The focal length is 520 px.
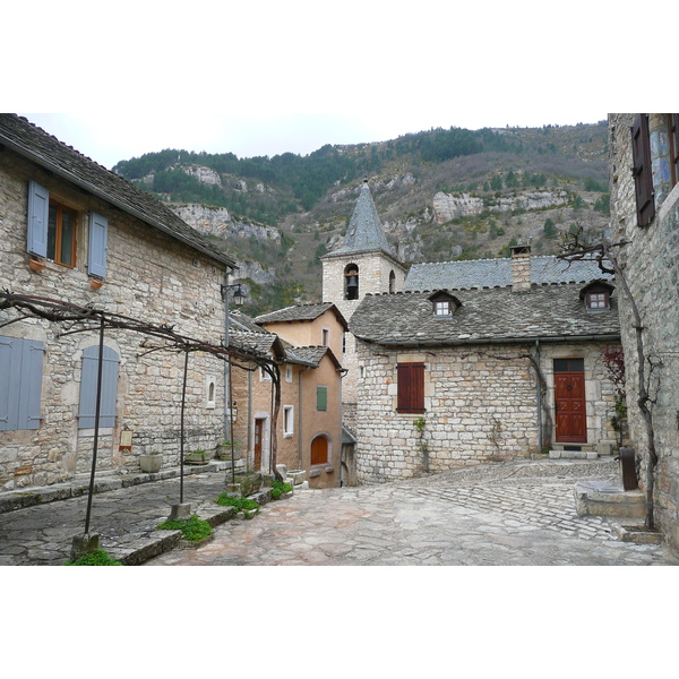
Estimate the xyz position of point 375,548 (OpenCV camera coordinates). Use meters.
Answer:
(0.35, 2.04, 5.12)

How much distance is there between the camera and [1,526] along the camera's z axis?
567 cm

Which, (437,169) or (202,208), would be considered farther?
(437,169)

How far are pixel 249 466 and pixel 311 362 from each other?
8260 mm

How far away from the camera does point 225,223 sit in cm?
6012

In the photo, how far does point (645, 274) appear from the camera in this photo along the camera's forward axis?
538cm

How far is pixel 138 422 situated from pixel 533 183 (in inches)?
2306

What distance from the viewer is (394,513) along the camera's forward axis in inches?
274

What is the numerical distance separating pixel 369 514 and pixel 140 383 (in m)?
5.23

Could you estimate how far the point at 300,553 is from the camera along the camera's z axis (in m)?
4.93

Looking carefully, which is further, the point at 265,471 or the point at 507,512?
the point at 265,471

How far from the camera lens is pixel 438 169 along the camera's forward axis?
7150 cm

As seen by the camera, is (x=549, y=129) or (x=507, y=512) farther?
(x=549, y=129)

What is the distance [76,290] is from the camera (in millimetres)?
8438

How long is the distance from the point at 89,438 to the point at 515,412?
30.1 feet

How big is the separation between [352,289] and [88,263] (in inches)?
930

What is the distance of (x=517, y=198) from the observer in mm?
57281

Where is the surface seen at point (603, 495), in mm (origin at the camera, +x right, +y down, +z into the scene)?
(3084, 1816, 6121)

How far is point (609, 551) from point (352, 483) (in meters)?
16.8

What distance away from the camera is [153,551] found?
4.75 m

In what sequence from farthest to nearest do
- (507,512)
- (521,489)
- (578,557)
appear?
1. (521,489)
2. (507,512)
3. (578,557)

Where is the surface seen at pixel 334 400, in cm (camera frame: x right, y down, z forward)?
(-20, 235, 2033)

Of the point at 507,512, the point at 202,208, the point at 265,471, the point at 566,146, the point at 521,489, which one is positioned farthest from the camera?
the point at 566,146
